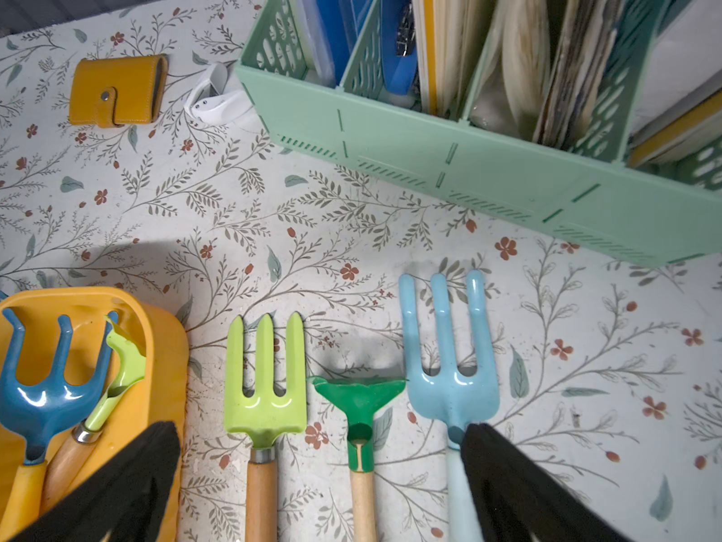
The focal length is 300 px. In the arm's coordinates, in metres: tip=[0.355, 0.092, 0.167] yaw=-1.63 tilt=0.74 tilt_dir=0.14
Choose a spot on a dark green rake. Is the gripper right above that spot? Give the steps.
Dark green rake: at (358, 398)
Where the gripper would land: (358, 387)
Gap right in the picture ≈ -0.002 m
Gap up in the picture ≈ -0.008 m
Picture right, in the arm's axes = (cos(yaw), sin(yaw)) = (cos(-1.63), sin(-1.63)) = (-0.059, -0.998)
Picture up, in the arm's axes = (-sin(yaw), cos(yaw)) = (0.998, -0.059)
Move = gap right · picture right + gap up · picture up = -0.002 · (-0.059, -0.998) + (-0.008) · (0.998, -0.059) = (-0.008, 0.002) m
Target = tip + move = (0.355, 0.092) + (-0.008, 0.002) = (0.347, 0.094) m
Length of the move = √((-0.008)² + 0.002²) = 0.008 m
Lined up (within 0.02 m)? 0.008 < 0.02, so yes
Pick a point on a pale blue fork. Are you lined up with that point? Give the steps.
Pale blue fork: at (450, 390)
Where the gripper would land: (358, 387)
Gap right in the picture ≈ 0.069 m
Gap up in the picture ≈ 0.000 m
Picture right, in the arm's axes = (cos(yaw), sin(yaw)) = (cos(-1.63), sin(-1.63)) = (-0.059, -0.998)
Picture up, in the arm's axes = (-sin(yaw), cos(yaw)) = (0.998, -0.059)
Move = gap right · picture right + gap up · picture up = 0.069 · (-0.059, -0.998) + 0.000 · (0.998, -0.059) = (-0.004, -0.069) m
Target = tip + move = (0.355, 0.092) + (-0.004, -0.069) = (0.351, 0.023) m
Length of the move = √((-0.004)² + (-0.069)²) = 0.069 m
Lined up (within 0.02 m)? 0.069 ≥ 0.02, so no
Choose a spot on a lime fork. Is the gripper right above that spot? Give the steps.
Lime fork: at (263, 398)
Where the gripper would land: (358, 387)
Gap right in the picture ≈ -0.080 m
Gap up in the picture ≈ -0.011 m
Picture right, in the arm's axes = (cos(yaw), sin(yaw)) = (cos(-1.63), sin(-1.63)) = (-0.059, -0.998)
Picture up, in the arm's axes = (-sin(yaw), cos(yaw)) = (0.998, -0.059)
Move = gap right · picture right + gap up · picture up = -0.080 · (-0.059, -0.998) + (-0.011) · (0.998, -0.059) = (-0.006, 0.080) m
Target = tip + move = (0.355, 0.092) + (-0.006, 0.080) = (0.349, 0.172) m
Length of the move = √((-0.006)² + 0.080²) = 0.080 m
Lined up (within 0.02 m)? 0.080 ≥ 0.02, so no
